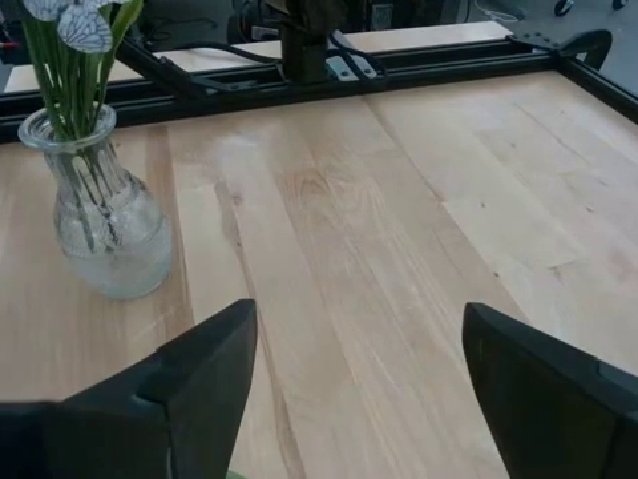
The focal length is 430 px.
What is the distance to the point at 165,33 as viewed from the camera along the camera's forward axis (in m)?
2.56

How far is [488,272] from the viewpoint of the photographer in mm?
346

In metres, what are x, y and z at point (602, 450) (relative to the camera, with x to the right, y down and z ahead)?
(0.041, 0.030, 0.060)

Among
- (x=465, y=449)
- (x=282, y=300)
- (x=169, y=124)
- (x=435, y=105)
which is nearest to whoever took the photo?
(x=465, y=449)

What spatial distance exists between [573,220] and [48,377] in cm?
43.7

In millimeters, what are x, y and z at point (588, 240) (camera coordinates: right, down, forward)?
(237, 1, 374)

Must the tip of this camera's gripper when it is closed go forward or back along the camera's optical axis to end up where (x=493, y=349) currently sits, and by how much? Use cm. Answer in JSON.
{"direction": "back", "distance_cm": 2.0}

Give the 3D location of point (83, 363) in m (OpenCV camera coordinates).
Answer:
(-0.155, 0.082, 0.282)

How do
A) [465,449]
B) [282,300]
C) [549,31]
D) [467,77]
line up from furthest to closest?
1. [549,31]
2. [467,77]
3. [282,300]
4. [465,449]

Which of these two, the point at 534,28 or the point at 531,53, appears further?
the point at 534,28

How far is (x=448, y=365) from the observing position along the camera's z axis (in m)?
0.29

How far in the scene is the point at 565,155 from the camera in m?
0.46

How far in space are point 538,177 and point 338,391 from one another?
12.15 inches

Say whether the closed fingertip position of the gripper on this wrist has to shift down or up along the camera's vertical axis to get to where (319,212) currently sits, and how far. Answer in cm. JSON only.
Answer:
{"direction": "up", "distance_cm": 4.4}

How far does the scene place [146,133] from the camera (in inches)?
18.40

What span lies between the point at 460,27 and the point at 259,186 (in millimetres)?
483

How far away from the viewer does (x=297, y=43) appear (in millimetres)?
488

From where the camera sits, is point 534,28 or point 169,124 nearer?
point 169,124

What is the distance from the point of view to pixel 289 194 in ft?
1.32

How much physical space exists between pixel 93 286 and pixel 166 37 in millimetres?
2625

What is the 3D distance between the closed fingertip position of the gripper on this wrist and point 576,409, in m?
0.05

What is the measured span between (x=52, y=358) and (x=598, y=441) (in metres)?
0.32

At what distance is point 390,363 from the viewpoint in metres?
0.29

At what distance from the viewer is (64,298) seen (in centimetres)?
31.7

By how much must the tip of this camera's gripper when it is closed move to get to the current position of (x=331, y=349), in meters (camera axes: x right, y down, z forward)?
(-0.003, 0.056, 0.186)

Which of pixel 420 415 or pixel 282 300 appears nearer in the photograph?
pixel 420 415

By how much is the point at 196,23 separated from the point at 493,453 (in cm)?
294.0
